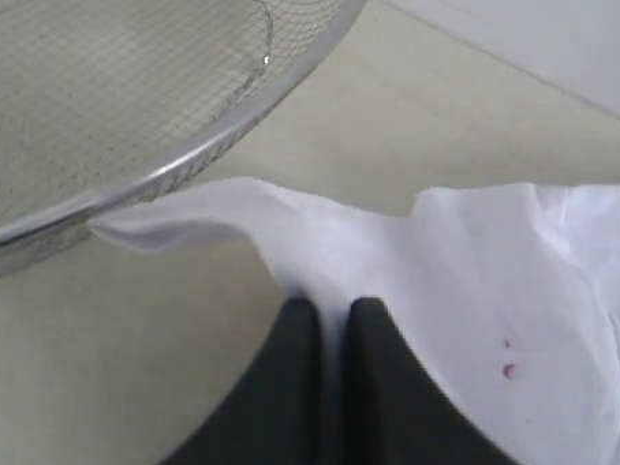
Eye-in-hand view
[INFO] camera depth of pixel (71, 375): 22 cm
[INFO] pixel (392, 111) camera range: 32 cm
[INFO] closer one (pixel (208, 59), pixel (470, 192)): pixel (470, 192)
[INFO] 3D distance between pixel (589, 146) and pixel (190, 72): 19 cm
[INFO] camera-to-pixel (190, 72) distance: 32 cm
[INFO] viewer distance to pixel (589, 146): 31 cm
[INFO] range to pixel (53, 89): 31 cm
